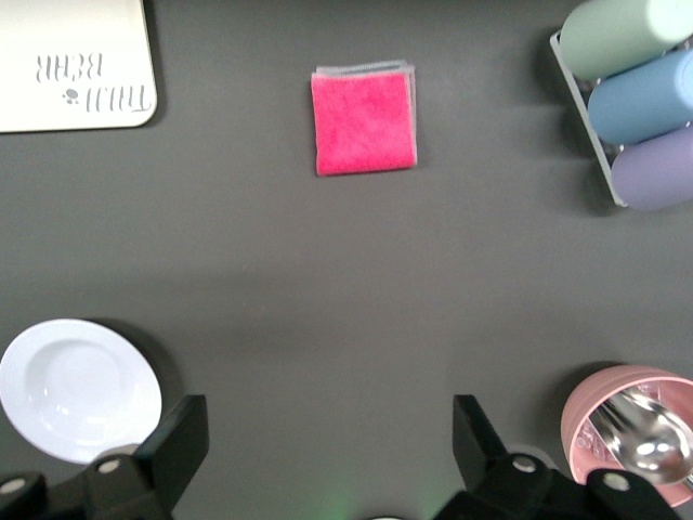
For the pink cup to end up at the plate @ (80, 392), does it shift right or left?

left

Considering only width, is the pink cloth @ (364, 107) too wide to pass between fingers opened to 4.7 centimeters?

Yes.

To place the plate @ (80, 392) at the pink cloth @ (364, 107), which direction across the image would it travel, left or right?

right

To be placed on the pink cup, does the pink cloth @ (364, 107) have to go down or up in the frame?

down

On the screen, to get to the plate @ (80, 392), which vertical direction does the pink cloth @ (364, 107) need to take?

down

